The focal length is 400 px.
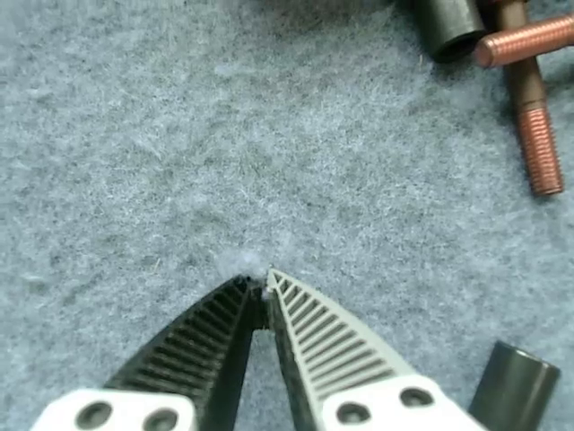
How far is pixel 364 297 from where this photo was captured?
133 millimetres

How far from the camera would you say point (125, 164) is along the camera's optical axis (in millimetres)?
149

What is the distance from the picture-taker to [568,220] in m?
0.13

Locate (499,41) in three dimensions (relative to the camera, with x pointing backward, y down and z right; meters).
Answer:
(-0.116, -0.050, 0.060)

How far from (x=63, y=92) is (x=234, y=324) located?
4.59 inches

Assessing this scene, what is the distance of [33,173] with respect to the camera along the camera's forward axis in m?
0.15

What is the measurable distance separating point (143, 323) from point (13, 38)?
0.12 meters

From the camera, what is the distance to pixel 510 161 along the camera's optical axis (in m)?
0.13

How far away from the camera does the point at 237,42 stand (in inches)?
5.87

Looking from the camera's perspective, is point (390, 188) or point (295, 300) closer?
point (295, 300)

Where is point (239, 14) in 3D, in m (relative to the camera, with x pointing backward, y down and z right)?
(-0.150, -0.074, -0.017)

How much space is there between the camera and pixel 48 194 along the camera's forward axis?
151 mm

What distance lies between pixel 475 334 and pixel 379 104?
8.1 centimetres

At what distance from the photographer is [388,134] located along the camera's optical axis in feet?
0.45

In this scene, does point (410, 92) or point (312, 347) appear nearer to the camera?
point (312, 347)

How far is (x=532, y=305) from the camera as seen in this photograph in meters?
0.13

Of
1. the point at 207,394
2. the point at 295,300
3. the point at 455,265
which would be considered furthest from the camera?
the point at 455,265

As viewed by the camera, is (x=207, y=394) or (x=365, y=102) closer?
(x=207, y=394)

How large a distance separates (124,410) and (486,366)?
103 millimetres

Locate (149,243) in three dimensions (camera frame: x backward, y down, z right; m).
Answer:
(-0.144, 0.010, -0.049)

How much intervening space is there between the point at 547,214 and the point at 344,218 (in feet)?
0.21

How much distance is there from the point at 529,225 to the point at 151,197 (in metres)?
0.13

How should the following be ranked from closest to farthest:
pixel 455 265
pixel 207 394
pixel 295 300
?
pixel 207 394, pixel 295 300, pixel 455 265
